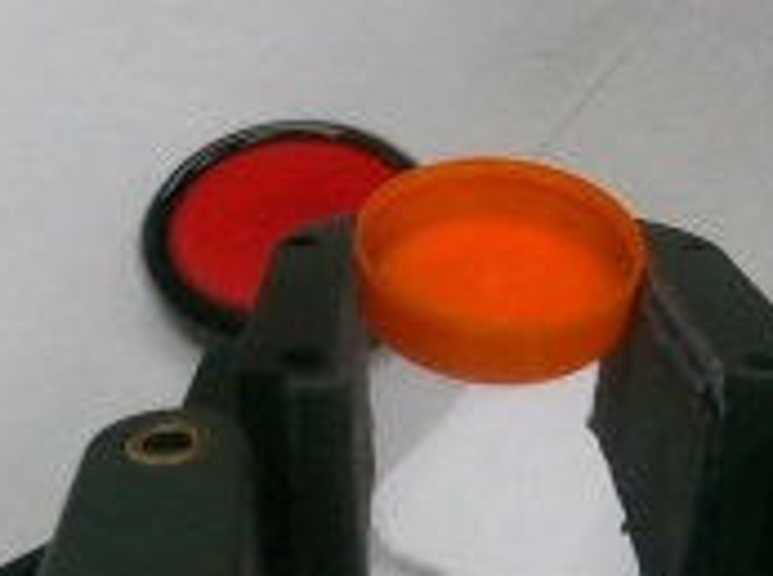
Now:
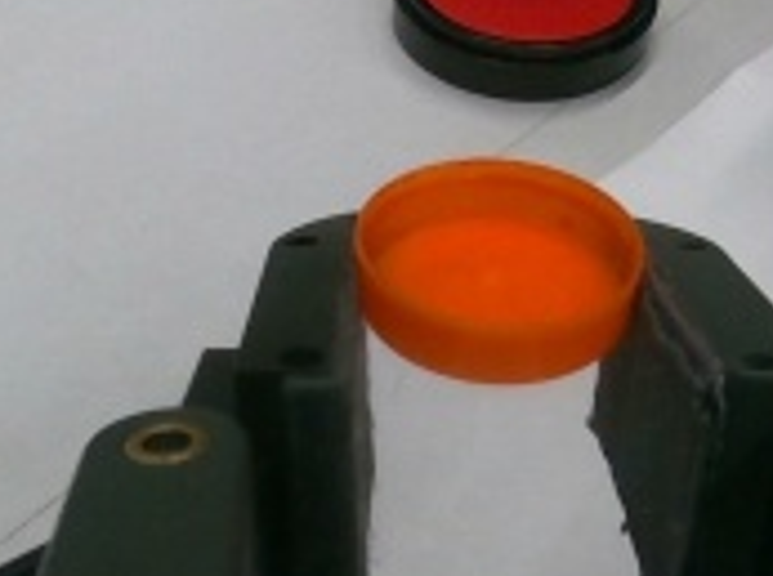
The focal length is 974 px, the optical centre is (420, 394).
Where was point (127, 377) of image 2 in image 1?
out of view
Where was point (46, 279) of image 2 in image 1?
out of view
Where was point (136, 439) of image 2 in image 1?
on the gripper
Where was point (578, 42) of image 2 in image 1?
hidden
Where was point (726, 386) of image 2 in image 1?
on the gripper
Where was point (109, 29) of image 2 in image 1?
out of view
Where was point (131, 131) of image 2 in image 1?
out of view
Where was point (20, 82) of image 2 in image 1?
out of view
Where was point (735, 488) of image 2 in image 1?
on the gripper
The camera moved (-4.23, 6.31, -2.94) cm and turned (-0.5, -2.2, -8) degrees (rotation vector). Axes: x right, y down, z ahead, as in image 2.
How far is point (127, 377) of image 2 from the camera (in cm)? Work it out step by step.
In image 1: out of view, so can't triangulate
Depth ≈ 18.8 cm
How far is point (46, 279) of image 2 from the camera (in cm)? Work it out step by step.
In image 1: out of view, so can't triangulate
Depth ≈ 20.2 cm
